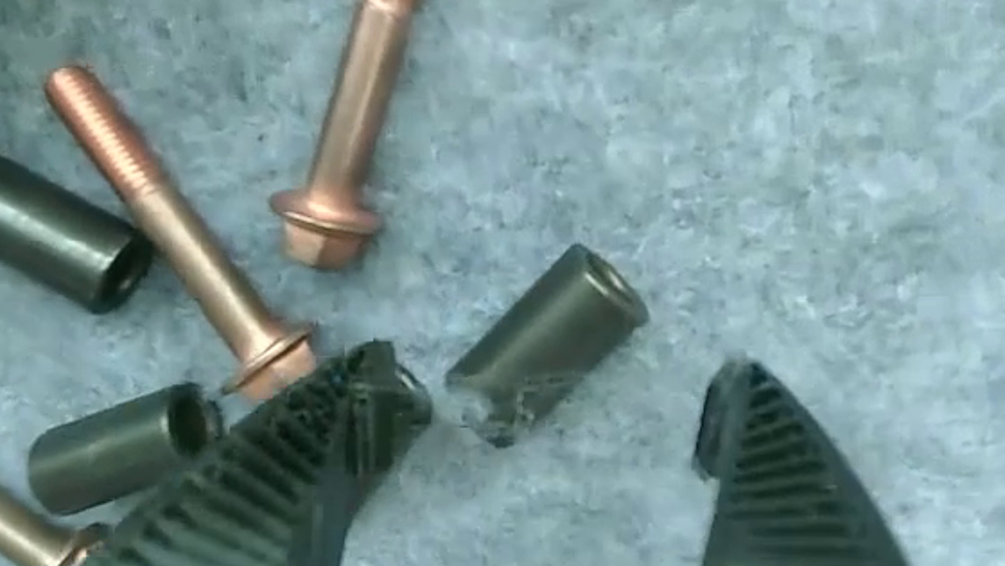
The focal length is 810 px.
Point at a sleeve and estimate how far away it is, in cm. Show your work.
Position in the image: (550, 342)
Opposite edges: (508, 312), (578, 382)
Span in the image = √((578 − 508)² + (382 − 312)²) = 99 px
Actual span ≈ 1.7 cm
Depth = focal length × actual span / span in the image = 810 × 1.7 / 99 = 13.9 cm
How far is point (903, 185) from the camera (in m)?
0.136
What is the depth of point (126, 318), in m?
0.168
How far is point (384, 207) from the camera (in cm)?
15.3
